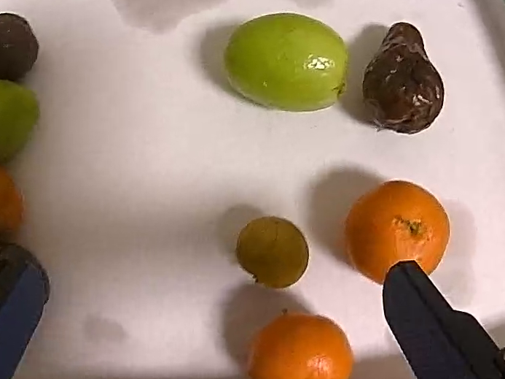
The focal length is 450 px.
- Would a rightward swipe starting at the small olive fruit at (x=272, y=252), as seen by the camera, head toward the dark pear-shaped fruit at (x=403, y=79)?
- Yes
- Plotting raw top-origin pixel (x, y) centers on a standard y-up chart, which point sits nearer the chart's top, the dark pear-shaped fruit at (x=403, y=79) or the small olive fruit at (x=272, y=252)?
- The small olive fruit
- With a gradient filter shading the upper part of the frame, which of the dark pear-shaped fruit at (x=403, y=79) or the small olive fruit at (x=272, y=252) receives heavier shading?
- The dark pear-shaped fruit
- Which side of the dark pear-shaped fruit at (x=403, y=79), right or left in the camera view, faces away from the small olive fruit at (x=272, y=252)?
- Right
